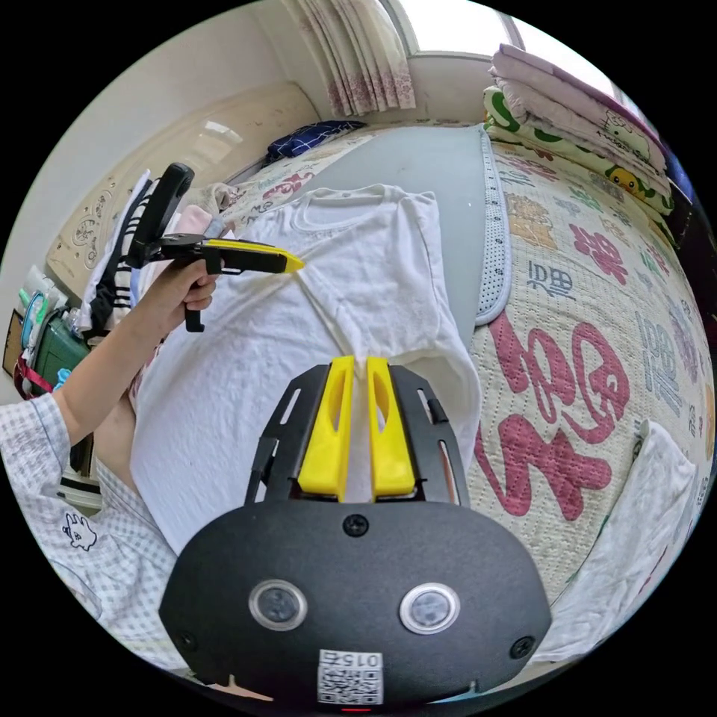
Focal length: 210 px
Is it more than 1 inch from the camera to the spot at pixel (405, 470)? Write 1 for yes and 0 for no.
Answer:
1
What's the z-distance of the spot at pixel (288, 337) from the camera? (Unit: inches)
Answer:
11.1 inches
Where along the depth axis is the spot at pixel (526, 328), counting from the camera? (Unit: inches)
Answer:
9.1 inches
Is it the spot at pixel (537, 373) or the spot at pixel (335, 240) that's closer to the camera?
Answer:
The spot at pixel (537, 373)
